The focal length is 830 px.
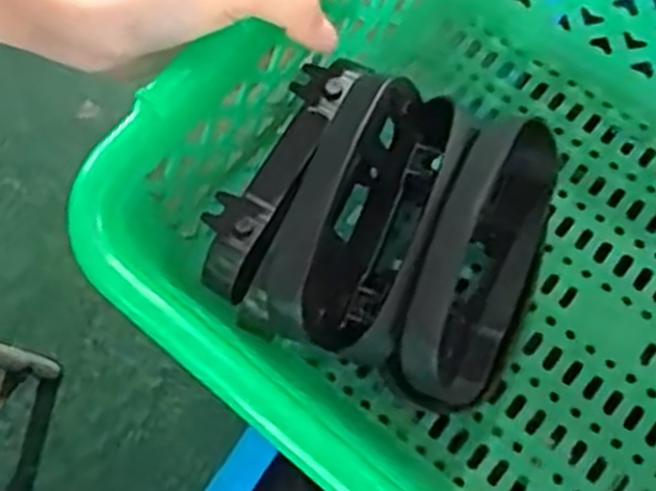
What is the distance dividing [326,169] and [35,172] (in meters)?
0.740

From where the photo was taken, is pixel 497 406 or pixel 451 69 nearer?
pixel 497 406

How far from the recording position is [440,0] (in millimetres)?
416

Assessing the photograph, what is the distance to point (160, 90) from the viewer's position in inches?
11.52

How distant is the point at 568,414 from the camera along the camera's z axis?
357mm

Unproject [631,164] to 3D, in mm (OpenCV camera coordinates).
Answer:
(132, -37, 394)

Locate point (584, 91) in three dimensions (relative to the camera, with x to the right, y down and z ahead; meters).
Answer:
(0.117, -0.072, 0.407)

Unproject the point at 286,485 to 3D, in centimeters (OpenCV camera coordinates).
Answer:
(-2.8, 15.1, 53.7)

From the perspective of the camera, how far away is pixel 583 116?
1.328 feet

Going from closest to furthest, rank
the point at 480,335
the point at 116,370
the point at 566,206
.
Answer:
the point at 480,335
the point at 566,206
the point at 116,370

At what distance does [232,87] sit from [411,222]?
110mm

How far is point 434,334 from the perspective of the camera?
0.321m

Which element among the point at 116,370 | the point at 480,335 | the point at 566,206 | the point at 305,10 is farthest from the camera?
the point at 116,370

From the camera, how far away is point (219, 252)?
324mm

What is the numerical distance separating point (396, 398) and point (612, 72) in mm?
181

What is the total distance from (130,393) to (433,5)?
2.145 ft

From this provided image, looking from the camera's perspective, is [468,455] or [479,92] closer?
[468,455]

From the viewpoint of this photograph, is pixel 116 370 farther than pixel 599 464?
Yes

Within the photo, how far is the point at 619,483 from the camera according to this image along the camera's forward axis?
349 mm

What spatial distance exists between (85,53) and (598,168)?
231mm

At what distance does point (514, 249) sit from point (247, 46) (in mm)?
139

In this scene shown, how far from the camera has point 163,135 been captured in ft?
0.973

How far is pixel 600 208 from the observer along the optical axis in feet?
1.265
